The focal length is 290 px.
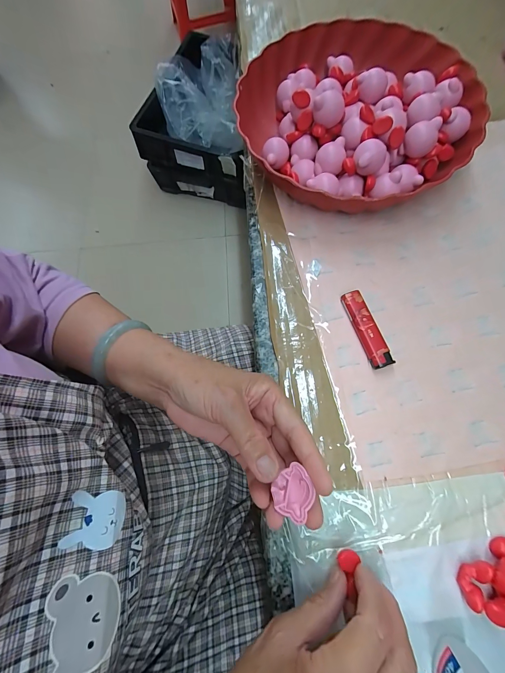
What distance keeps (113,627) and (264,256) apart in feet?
1.00

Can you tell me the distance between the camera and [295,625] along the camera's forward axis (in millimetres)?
181

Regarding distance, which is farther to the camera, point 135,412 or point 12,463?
point 135,412

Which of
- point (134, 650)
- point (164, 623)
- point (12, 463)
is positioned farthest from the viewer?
point (164, 623)

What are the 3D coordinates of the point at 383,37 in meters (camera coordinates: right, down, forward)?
(0.155, -0.356, 0.340)

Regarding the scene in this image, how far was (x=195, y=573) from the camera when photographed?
0.32 metres

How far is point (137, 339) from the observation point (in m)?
0.25

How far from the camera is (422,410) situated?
0.25 metres

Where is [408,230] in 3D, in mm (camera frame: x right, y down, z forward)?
(164, -112, 301)

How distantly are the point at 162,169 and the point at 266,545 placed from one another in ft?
4.32

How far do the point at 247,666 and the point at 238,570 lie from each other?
0.652 ft

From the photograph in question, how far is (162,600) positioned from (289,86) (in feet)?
1.84

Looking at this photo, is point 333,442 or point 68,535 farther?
point 333,442

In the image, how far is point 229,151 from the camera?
3.454 feet

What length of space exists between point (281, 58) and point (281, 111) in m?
0.06

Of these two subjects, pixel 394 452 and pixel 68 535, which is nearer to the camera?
pixel 68 535

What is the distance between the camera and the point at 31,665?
0.465ft

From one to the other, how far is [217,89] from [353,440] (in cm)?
151.7

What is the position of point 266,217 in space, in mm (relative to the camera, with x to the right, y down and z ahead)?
(15, -131, 317)

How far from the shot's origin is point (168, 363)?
229mm

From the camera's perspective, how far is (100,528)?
18.1cm

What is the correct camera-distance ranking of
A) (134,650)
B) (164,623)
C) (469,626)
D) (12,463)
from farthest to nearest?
1. (164,623)
2. (134,650)
3. (469,626)
4. (12,463)

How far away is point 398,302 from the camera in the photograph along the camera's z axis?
10.97 inches
